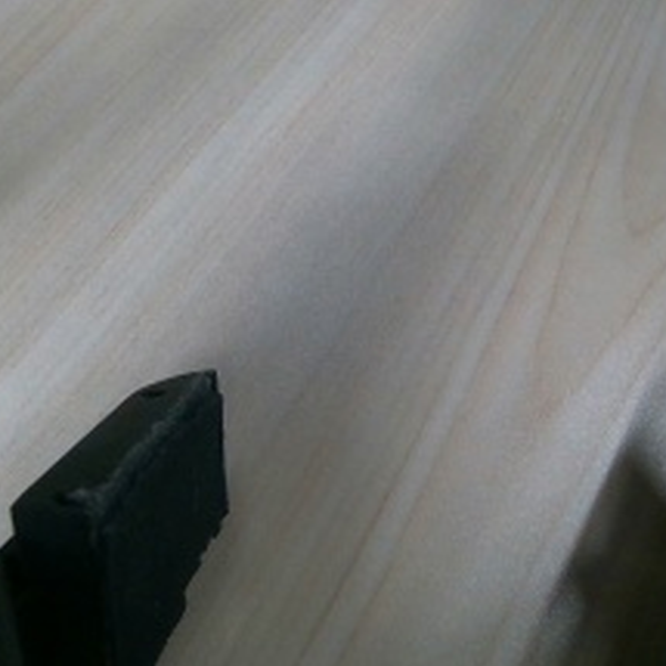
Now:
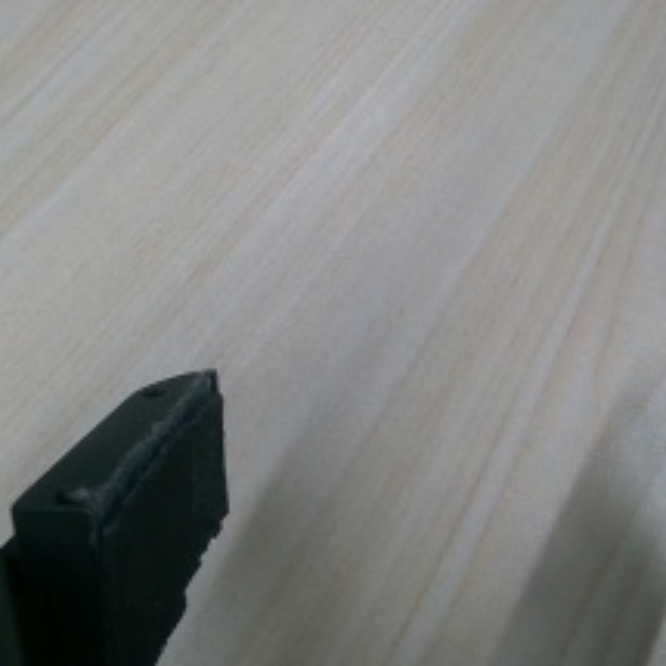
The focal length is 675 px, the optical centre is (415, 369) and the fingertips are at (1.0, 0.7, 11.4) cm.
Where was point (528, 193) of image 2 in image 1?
[469, 147]
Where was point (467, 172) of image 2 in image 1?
[405, 126]
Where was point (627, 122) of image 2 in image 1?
[579, 69]
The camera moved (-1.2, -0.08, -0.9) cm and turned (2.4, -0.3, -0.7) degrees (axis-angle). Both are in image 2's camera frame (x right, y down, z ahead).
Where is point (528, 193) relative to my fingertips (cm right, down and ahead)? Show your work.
Same point in image 1: (469, 147)
Lens distortion: small
With the camera's turn undone = (469, 147) rotated by (-2.4, 0.3, 0.7) degrees = (474, 179)
Parallax in x = 474 − 528 = -54 px
Pixels from centre = 474 − 415 = 59 px
Depth = (focal length × move right − pixels from centre × move ahead) ÷ parallax = (675 × (-1.2) − 59 × (-0.9)) ÷ (-54) = (-810 − (-53.1)) ÷ (-54) = -756.9 ÷ (-54) = 14.0 cm
Right of the camera = (x − centre x) × depth ÷ focal length = (528 − 415) × 14.0 ÷ 675 = 2.3 cm
Down from the camera = (y − centre y) × depth ÷ focal length = (193 − 369) × 14.0 ÷ 675 = -3.7 cm
From the fingertips = (right, down, depth) − fingertips = (2.3, -3.7, 14.0) − (1.0, 0.7, 11.4) = (1.3, -4.4, 2.6) cm
Is that point where the fingertips would close? no
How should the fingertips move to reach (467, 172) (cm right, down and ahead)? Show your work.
Same point in image 1: (405, 126)
Lens distortion: small
With the camera's turn undone = (405, 126) rotated by (-2.4, 0.3, 0.7) degrees = (411, 157)
Parallax in x = 411 − 467 = -56 px
Pixels from centre = 411 − 415 = -4 px
Depth = (focal length × move right − pixels from centre × move ahead) ÷ parallax = (675 × (-1.2) − (-4) × (-0.9)) ÷ (-56) = (-810 − 3.6) ÷ (-56) = -813.6 ÷ (-56) = 14.5 cm
Right of the camera = (x − centre x) × depth ÷ focal length = (467 − 415) × 14.5 ÷ 675 = 1.1 cm
Down from the camera = (y − centre y) × depth ÷ focal length = (172 − 369) × 14.5 ÷ 675 = -4.2 cm
From the fingertips = (right, down, depth) − fingertips = (1.1, -4.2, 14.5) − (1.0, 0.7, 11.4) = (0.1, -4.9, 3.1) cm
Is that point where the fingertips would close? no
